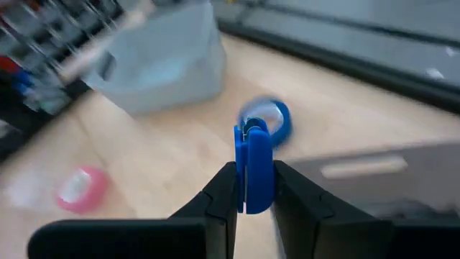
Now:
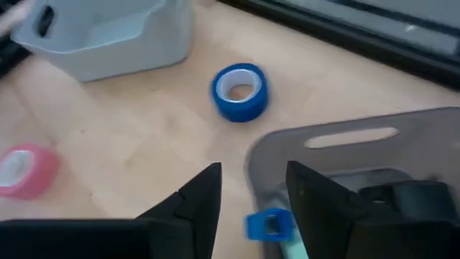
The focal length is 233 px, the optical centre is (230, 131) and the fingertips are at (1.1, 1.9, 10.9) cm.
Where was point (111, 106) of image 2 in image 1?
[154, 135]
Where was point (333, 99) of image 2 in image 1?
[353, 131]
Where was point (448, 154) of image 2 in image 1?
out of view
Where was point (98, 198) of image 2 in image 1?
[141, 215]
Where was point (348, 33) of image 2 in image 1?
[368, 70]
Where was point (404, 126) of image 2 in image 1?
[412, 158]
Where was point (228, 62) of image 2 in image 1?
[255, 96]
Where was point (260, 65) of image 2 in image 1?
[285, 100]
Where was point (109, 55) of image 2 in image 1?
[156, 92]
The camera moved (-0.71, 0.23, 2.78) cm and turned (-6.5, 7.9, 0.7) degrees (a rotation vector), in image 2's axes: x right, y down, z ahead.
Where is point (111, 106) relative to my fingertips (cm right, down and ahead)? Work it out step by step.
Same point in image 1: (154, 135)
Lens distortion: small
With the camera's turn undone = (154, 135) rotated by (6.5, -7.9, -0.7) degrees = (116, 109)
Disparity in x = 116 - 111 = 5 px, too small to triangulate
Estimated depth: about 29.6 cm
Right of the camera: about -15.3 cm
Down from the camera: about -3.2 cm
From the fingertips = (right, down, depth) - fingertips = (-15.3, -3.2, 29.6) - (1.1, 1.9, 10.9) = (-16.4, -5.1, 18.7) cm
Would closing now pinch that exact spot? no
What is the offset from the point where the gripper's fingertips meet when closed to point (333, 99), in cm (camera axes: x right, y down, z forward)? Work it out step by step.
Same point in image 1: (353, 131)
Lens distortion: small
With the camera's turn undone = (353, 131) rotated by (6.5, -7.9, -0.7) degrees = (315, 104)
Disparity in x = 315 - 333 = -18 px
Pixels from centre = 315 - 230 = 85 px
Depth = (focal length * move right - pixels from centre * move ahead) / disparity = (233 * (-0.71) - 85 * 2.78) / (-18) = (-165.43 - 236.3) / (-18) = -401.73 / (-18) = 22.3 cm
Right of the camera = (x - centre x) * depth / focal length = (333 - 230) * 22.3 / 233 = 9.9 cm
Down from the camera = (y - centre y) * depth / focal length = (99 - 131) * 22.3 / 233 = -3.1 cm
From the fingertips = (right, down, depth) - fingertips = (9.9, -3.1, 22.3) - (1.1, 1.9, 10.9) = (8.8, -5.0, 11.4) cm
Would closing now pinch that exact spot? no
